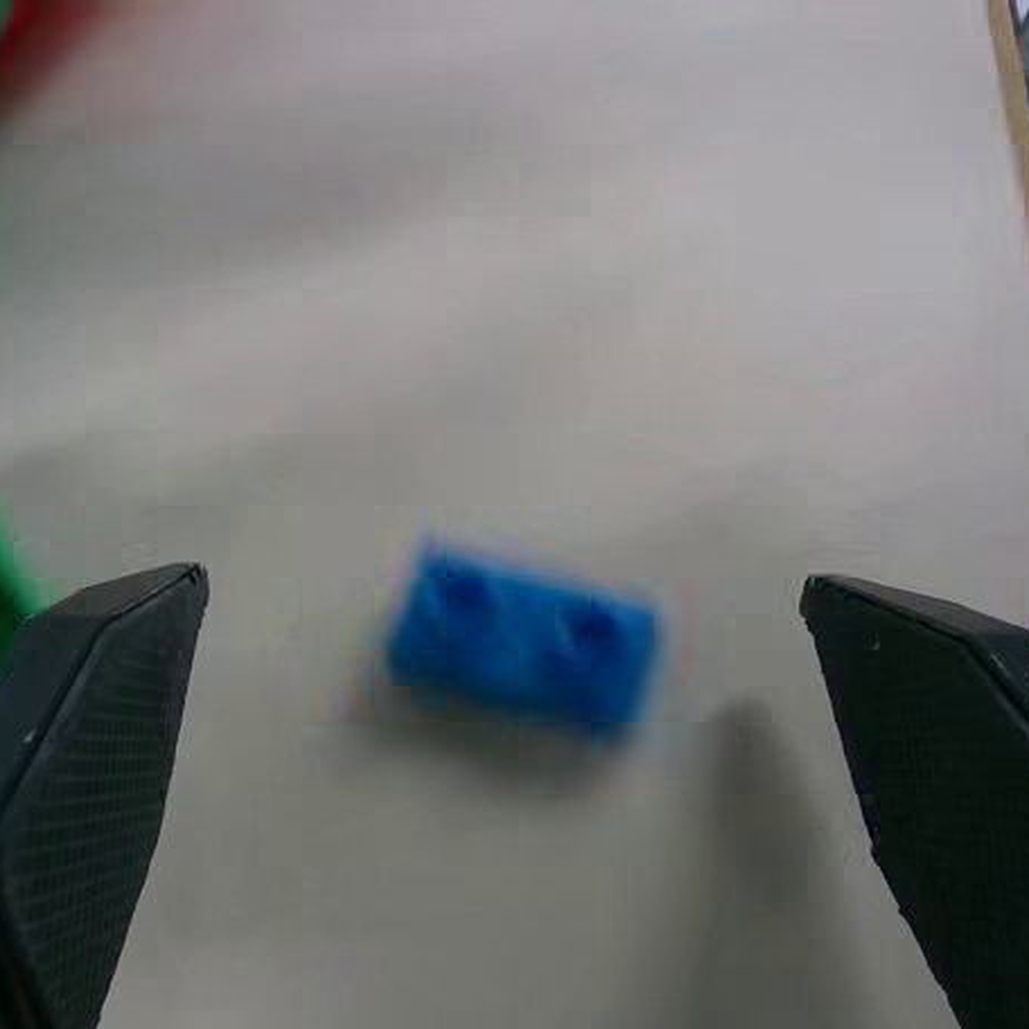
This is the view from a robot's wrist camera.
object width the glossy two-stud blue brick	2cm
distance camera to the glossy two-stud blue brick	11cm
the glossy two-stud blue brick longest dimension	3cm
